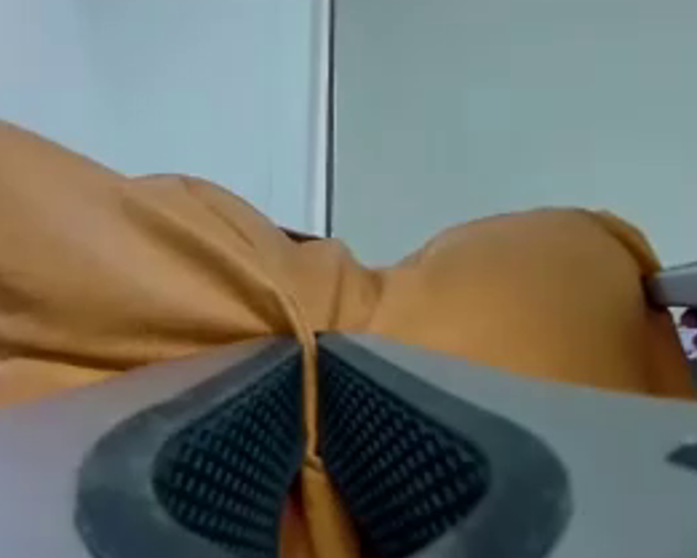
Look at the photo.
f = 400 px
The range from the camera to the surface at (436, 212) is 1139 millimeters.
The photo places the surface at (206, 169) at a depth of 1013 millimeters.
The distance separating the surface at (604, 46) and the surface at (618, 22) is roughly 102 millimeters.
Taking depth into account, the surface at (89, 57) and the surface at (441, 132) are 1179 millimeters apart.
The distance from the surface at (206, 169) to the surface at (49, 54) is 839 millimeters.
